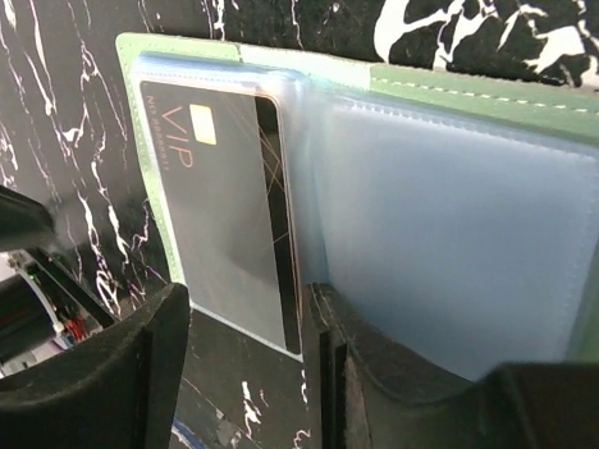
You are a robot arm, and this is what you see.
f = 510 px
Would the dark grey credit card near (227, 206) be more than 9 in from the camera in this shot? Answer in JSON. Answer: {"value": false}
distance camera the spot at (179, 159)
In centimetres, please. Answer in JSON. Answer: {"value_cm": 16}
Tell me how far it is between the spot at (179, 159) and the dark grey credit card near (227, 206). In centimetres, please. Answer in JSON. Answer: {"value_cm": 2}
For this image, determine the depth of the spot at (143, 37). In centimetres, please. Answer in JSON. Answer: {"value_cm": 16}
